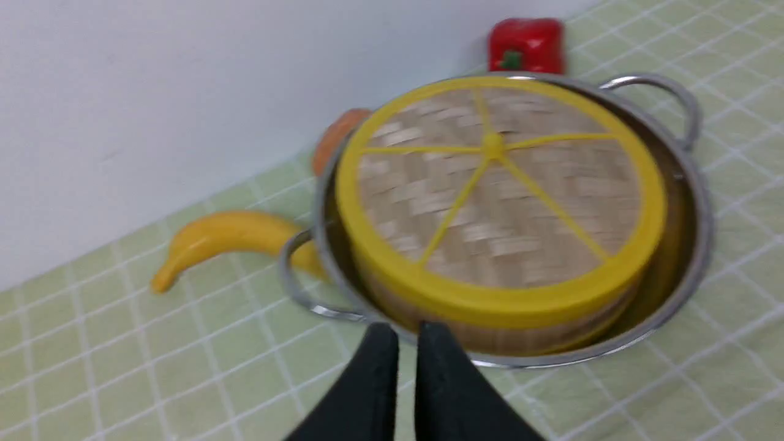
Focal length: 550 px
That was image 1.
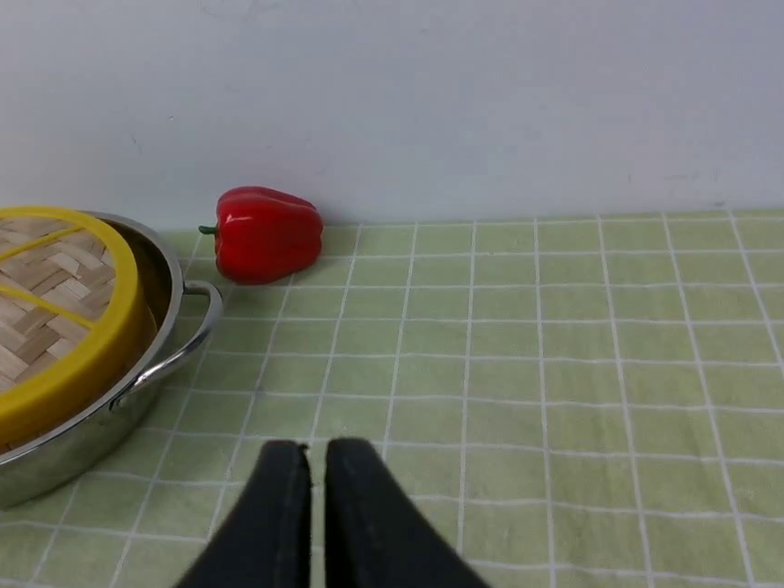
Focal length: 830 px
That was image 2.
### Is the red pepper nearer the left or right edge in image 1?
Right.

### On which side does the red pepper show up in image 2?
Left.

